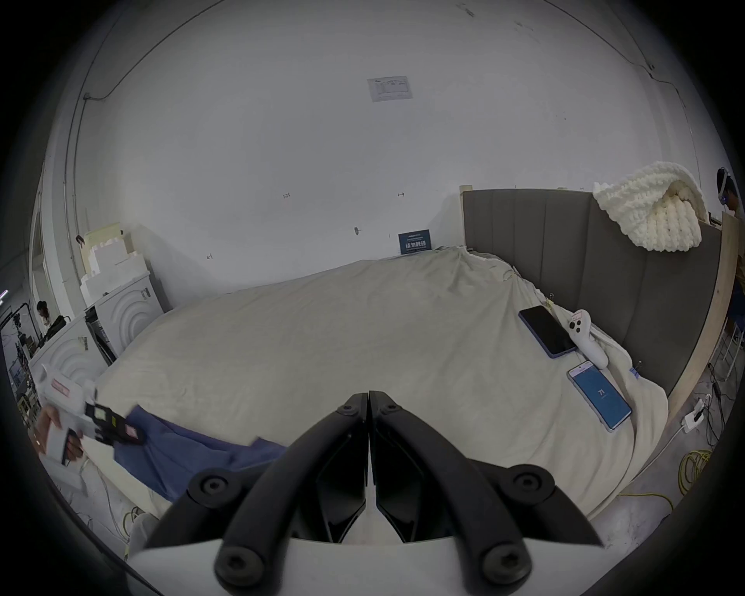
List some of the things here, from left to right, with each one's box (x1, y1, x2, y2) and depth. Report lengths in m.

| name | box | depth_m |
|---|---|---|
| dark blue sign | [398, 230, 431, 255] | 1.204 |
| smartphone | [518, 305, 577, 358] | 0.363 |

